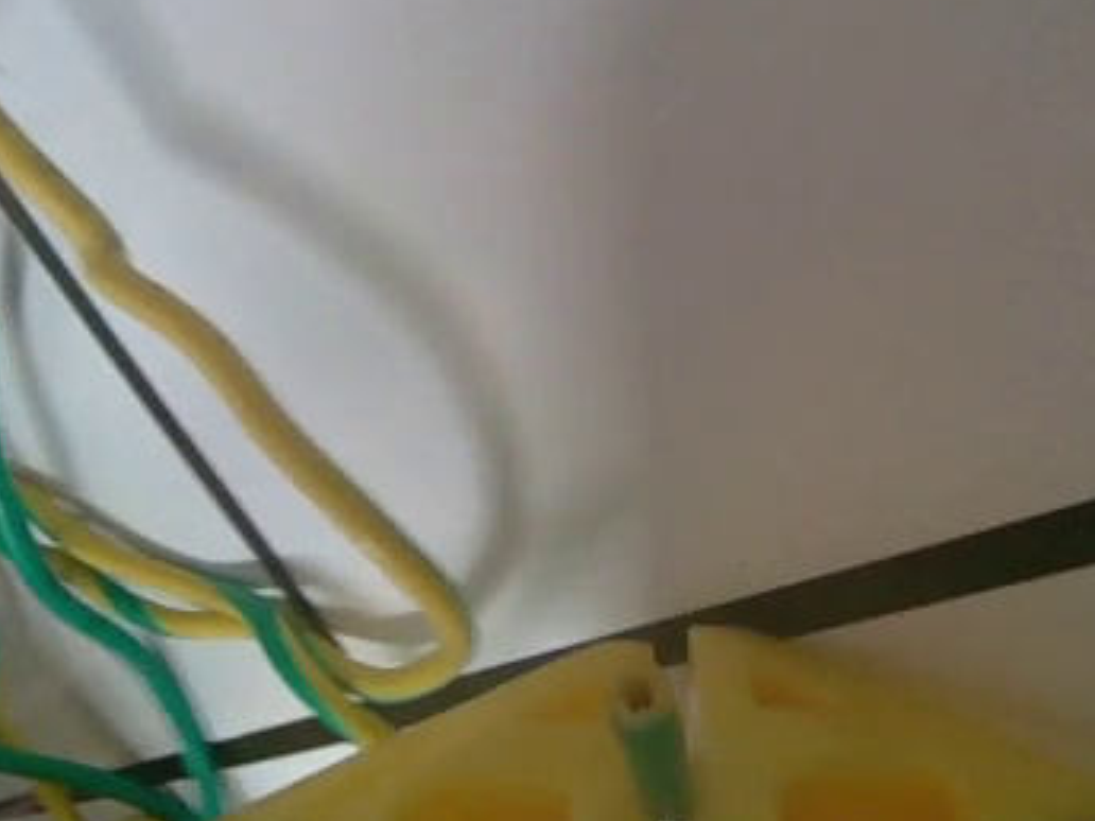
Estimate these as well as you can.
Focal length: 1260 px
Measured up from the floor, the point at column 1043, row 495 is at 0 cm.
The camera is 6 cm above the floor.
